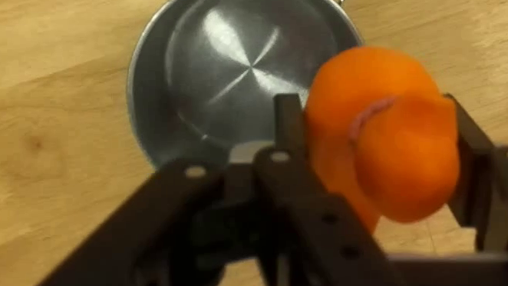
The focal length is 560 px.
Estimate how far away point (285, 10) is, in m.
0.263
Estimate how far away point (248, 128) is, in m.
0.278
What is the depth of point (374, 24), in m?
0.280
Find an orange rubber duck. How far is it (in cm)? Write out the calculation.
Position in the image: (380, 115)
Endpoints: (374, 47), (390, 218)
Size in the image = √((390 - 374)² + (218 - 47)²) = 172 px
Real size ≈ 4.7 cm
Depth = focal length · real size / size in the image = 560 · 4.7 / 172 = 15.3 cm
